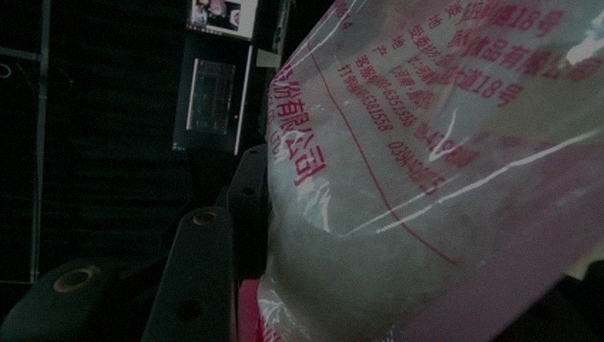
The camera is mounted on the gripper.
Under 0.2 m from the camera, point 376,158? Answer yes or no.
yes
